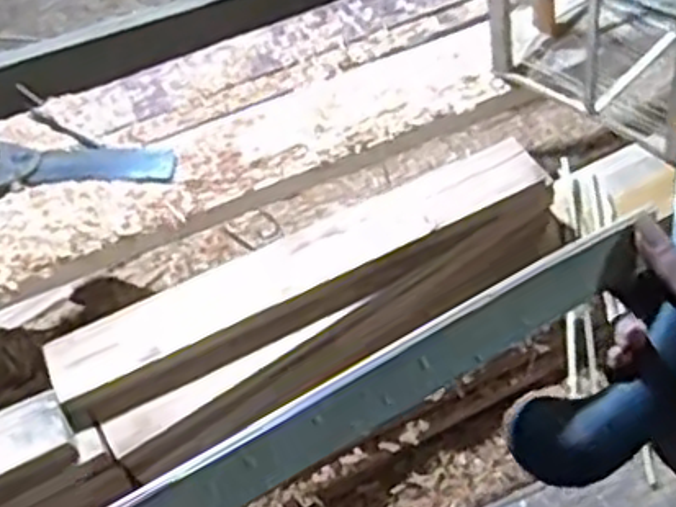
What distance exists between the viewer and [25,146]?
4.271 feet

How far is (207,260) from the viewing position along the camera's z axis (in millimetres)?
1726

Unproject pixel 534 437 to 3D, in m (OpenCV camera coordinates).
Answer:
(0.092, 0.086, 0.439)

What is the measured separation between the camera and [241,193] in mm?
1274

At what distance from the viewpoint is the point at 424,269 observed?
104.3 cm

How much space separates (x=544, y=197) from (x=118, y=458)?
0.523 meters

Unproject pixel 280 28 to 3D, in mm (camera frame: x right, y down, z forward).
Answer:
(-85, -334, 1377)

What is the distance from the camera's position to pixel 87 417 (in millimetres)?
964

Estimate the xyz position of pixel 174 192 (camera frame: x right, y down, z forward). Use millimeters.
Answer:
(-215, -83, 1262)

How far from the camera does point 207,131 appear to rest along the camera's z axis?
130.5 cm

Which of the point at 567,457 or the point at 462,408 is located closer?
the point at 567,457

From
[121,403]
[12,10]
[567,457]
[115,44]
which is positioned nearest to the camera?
[567,457]

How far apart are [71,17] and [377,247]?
154.4 centimetres

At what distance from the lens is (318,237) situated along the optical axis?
3.345ft

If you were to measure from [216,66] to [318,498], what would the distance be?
2.055 ft

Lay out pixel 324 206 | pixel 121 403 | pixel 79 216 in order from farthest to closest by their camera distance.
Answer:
1. pixel 324 206
2. pixel 79 216
3. pixel 121 403

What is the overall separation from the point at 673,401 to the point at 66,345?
28.01 inches

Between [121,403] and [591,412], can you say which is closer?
[591,412]

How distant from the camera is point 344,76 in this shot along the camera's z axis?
1331mm

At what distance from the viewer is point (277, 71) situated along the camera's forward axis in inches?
52.70

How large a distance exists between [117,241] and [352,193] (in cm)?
66.4

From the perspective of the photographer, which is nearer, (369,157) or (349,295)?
(349,295)

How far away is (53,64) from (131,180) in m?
0.424
